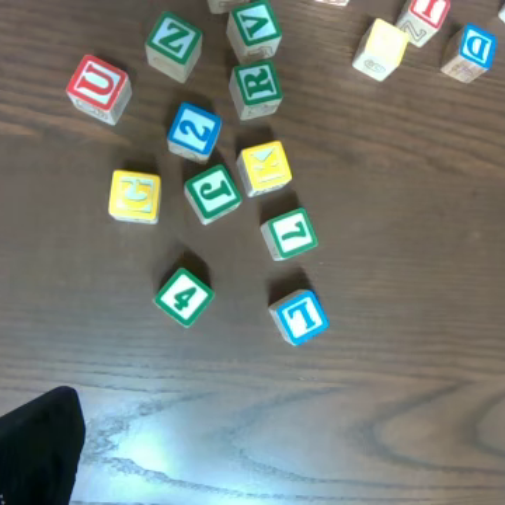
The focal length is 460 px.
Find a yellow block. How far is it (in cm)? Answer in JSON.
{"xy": [135, 194], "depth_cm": 30.2}
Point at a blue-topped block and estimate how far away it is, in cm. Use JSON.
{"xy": [194, 132], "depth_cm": 31.4}
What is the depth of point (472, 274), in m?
0.40
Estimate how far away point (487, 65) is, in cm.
37.6
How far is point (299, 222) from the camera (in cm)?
32.8
